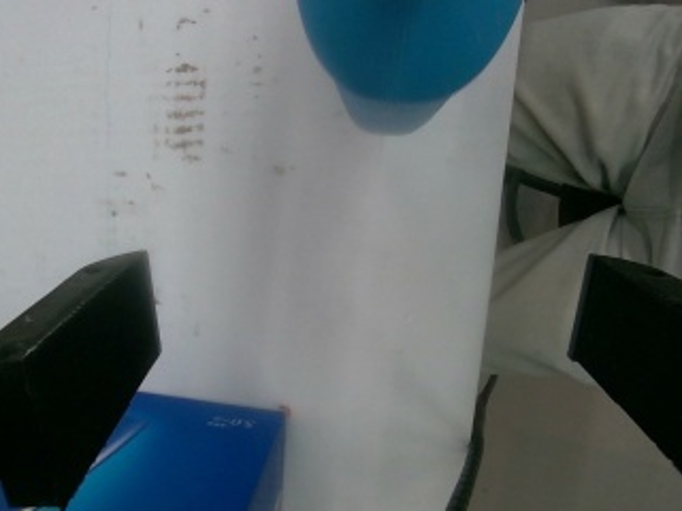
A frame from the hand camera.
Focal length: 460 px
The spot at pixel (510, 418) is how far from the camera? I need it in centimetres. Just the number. 105.0
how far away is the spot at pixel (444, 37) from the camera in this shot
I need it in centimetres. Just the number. 9.8
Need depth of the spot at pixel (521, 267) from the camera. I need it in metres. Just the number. 0.504
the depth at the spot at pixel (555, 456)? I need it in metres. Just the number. 1.046
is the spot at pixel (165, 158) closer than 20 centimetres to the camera no
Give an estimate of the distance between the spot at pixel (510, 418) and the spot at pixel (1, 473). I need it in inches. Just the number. 44.3
